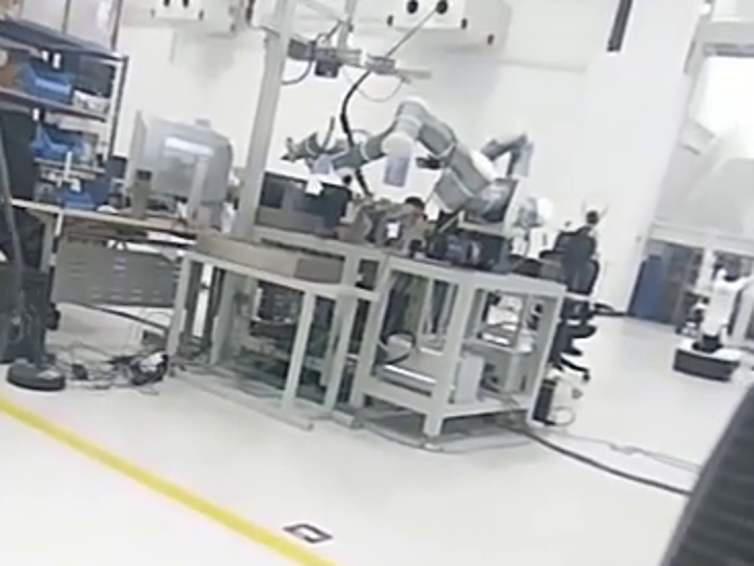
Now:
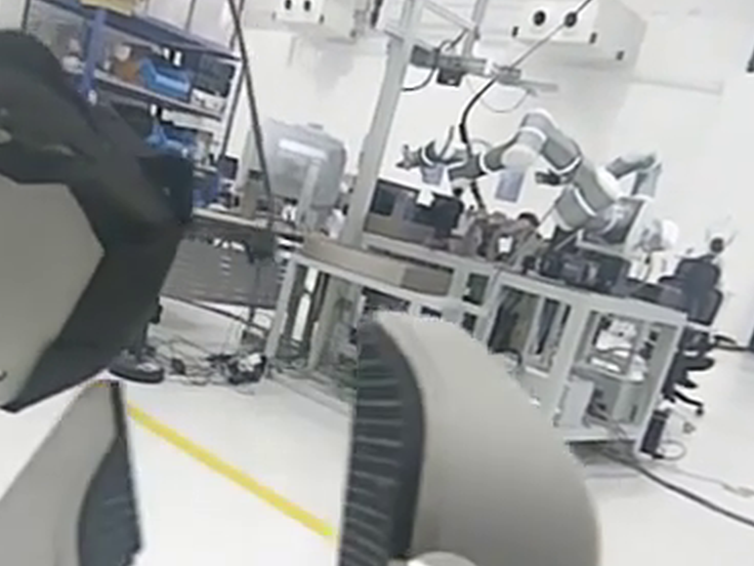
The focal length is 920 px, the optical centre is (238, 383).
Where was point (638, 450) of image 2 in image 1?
[530, 418]
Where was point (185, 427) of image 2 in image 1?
[90, 433]
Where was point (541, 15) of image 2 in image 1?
[414, 3]
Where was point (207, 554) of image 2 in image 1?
[120, 557]
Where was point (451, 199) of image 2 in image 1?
[339, 188]
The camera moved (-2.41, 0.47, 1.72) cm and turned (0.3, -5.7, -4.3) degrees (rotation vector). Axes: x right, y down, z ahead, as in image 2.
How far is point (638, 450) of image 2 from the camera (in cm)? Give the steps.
Same point in image 1: (530, 418)
Lens distortion: small
With the camera's turn undone = (530, 418) rotated by (-0.3, 5.7, 4.3) degrees = (631, 450)
Shift in x = 631 - 638 = -7 px, too small to triangulate
Depth ~ 470.8 cm
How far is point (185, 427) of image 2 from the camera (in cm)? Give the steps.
Same point in image 1: (90, 433)
Lens distortion: small
With the camera's turn undone = (90, 433) rotated by (-0.3, 5.7, 4.3) degrees = (179, 430)
Shift in x = 179 - 185 = -6 px, too small to triangulate
Depth ~ 345.1 cm
